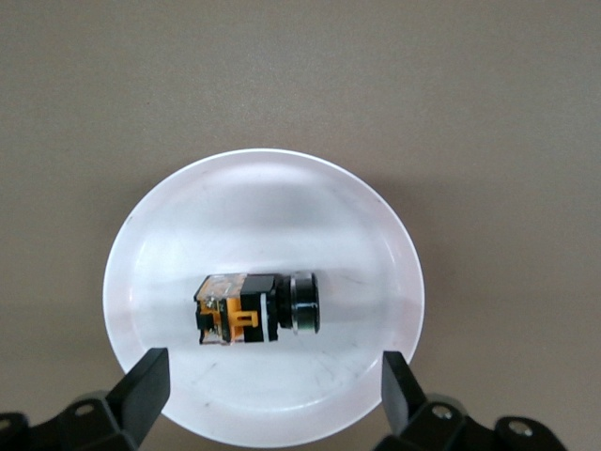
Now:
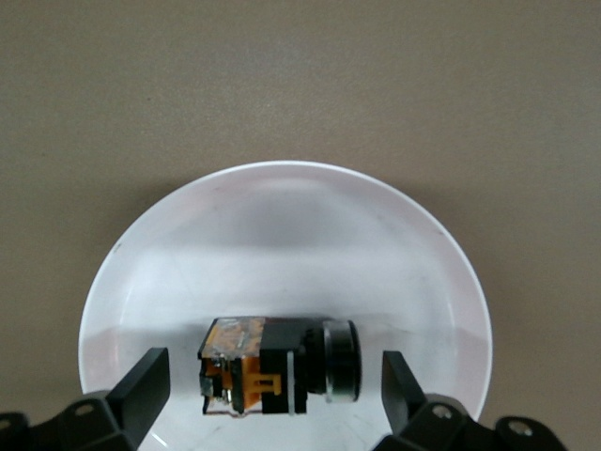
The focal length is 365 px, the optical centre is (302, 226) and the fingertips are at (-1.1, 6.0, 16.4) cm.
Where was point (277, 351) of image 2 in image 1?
[253, 294]
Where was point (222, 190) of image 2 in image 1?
[208, 173]
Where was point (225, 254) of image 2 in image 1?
[214, 225]
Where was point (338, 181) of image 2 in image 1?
[300, 164]
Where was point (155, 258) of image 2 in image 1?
[158, 229]
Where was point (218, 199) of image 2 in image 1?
[206, 181]
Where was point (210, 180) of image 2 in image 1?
[198, 166]
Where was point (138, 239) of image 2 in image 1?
[144, 214]
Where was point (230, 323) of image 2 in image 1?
[219, 278]
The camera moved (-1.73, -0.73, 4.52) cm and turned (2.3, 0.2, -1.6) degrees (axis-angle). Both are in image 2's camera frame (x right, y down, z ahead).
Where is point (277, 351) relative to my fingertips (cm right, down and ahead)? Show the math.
Same point in image 1: (253, 294)
Lens distortion: small
Without the rotation = (253, 294) rotated by (-2.3, -0.2, 1.6) degrees = (249, 308)
Parallax in y = 308 - 351 = -43 px
Pixels from centre = 308 - 226 = 82 px
Depth = (focal length * move down - pixels from centre * move ahead) / parallax = (365 * (-0.73) - 82 * 4.52) / (-43) = (-266.45 - 370.64) / (-43) = -637.09 / (-43) = 14.8 cm
Right of the camera = (x - centre x) * depth / focal length = (277 - 302) * 14.8 / 365 = -1.0 cm
Down from the camera = (y - centre y) * depth / focal length = (351 - 226) * 14.8 / 365 = 5.1 cm
From the fingertips = (right, down, depth) - fingertips = (-1.0, 5.1, 14.8) - (-1.1, 6.0, 16.4) = (0.1, -0.9, -1.6) cm
Between the fingers? maybe
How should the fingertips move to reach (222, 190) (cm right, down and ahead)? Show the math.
Same point in image 1: (208, 173)
Lens distortion: small
Without the rotation = (208, 173) rotated by (-2.3, -0.2, 1.6) degrees = (208, 185)
Parallax in x = 208 - 222 = -14 px
Pixels from centre = 208 - 302 = -94 px
Depth = (focal length * move right - pixels from centre * move ahead) / parallax = (365 * (-1.73) - (-94) * 4.52) / (-14) = (-631.45 - (-424.88)) / (-14) = -206.57 / (-14) = 14.8 cm
Right of the camera = (x - centre x) * depth / focal length = (222 - 302) * 14.8 / 365 = -3.2 cm
Down from the camera = (y - centre y) * depth / focal length = (190 - 226) * 14.8 / 365 = -1.5 cm
From the fingertips = (right, down, depth) - fingertips = (-3.2, -1.5, 14.8) - (-1.1, 6.0, 16.4) = (-2.1, -7.5, -1.6) cm
Between the fingers? no
